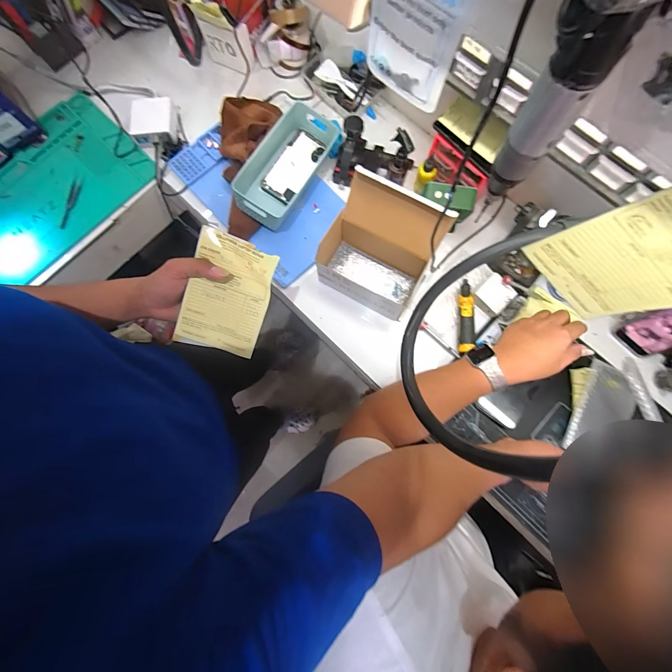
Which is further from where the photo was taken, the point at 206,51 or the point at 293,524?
the point at 206,51

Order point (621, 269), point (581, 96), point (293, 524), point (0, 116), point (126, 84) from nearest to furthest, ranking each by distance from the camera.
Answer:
1. point (581, 96)
2. point (293, 524)
3. point (621, 269)
4. point (0, 116)
5. point (126, 84)

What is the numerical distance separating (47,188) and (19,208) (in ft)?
0.227

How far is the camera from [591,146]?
0.392 metres

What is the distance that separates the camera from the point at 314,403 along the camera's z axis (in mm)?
1366

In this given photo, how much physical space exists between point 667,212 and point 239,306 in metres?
0.410

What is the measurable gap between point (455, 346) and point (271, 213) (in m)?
0.419

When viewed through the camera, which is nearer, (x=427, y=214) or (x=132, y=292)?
(x=132, y=292)

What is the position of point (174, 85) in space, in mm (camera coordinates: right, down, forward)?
(-366, -565, 729)

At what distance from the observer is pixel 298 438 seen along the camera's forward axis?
4.285 ft

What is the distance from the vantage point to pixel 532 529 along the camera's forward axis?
21.52 inches

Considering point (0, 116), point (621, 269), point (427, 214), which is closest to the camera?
point (621, 269)

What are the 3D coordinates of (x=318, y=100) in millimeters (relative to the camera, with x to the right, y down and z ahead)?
(-38, -519, 711)

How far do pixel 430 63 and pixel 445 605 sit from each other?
1.746 feet

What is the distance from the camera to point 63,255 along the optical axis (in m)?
0.660

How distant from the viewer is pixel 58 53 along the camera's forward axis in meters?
0.677

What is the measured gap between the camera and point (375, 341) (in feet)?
2.082

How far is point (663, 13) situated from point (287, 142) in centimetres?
61.7

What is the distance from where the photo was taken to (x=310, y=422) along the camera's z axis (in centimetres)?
131.4

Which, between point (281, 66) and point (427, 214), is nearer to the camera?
point (427, 214)

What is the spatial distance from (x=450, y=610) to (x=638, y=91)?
1.586ft

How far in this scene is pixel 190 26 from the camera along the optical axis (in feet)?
2.128

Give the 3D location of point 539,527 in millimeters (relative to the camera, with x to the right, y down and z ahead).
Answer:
(345, 325, 546)
